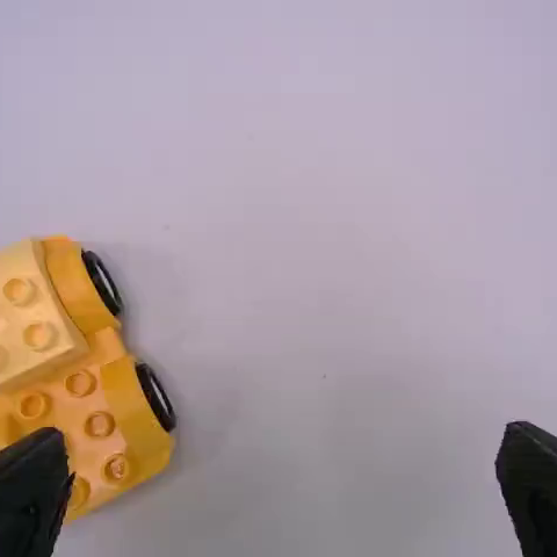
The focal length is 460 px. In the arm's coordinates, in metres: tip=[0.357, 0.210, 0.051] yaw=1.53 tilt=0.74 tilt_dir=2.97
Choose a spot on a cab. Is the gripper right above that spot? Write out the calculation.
Cab: pixel (6, 317)
Spot straight below the gripper: (260, 433)
Offset right in the image ≈ -0.084 m
Offset up in the image ≈ 0.037 m
Image right, in the arm's axes = (cos(yaw), sin(yaw)) = (cos(1.53), sin(1.53)) = (0.041, 0.999)
Image up, in the arm's axes = (-sin(yaw), cos(yaw)) = (-0.999, 0.041)
Move = offset right · image right + offset up · image up = -0.084 · (0.041, 0.999) + 0.037 · (-0.999, 0.041) = (-0.040, -0.082) m
New position = tip + move = (0.357, 0.210) + (-0.040, -0.082) = (0.317, 0.128) m
Length of the move = √((-0.040)² + (-0.082)²) = 0.091 m
Lined up (within 0.02 m)? 0.091 ≥ 0.02, so no
